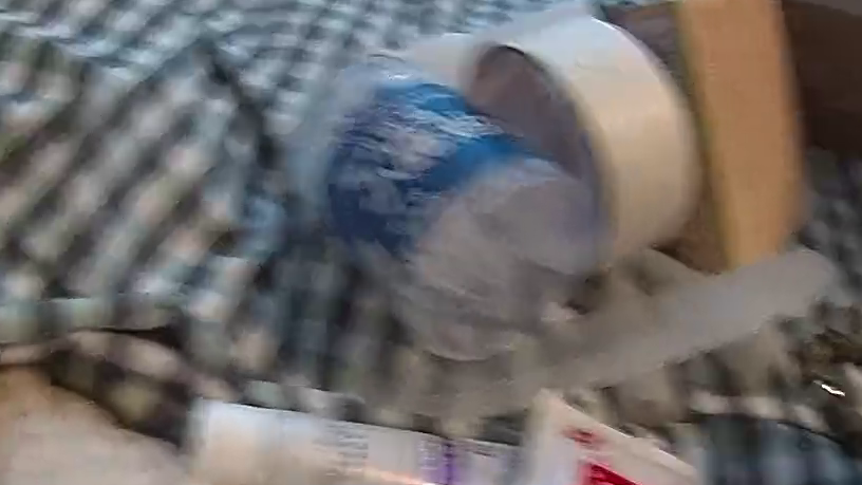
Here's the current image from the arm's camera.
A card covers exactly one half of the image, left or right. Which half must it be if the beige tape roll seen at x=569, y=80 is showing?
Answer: Left
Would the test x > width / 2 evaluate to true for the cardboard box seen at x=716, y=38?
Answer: Yes
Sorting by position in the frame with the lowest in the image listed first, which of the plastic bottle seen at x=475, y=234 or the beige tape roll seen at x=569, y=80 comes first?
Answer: The plastic bottle
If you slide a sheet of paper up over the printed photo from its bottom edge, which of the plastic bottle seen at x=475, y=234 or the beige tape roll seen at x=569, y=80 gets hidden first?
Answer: The plastic bottle
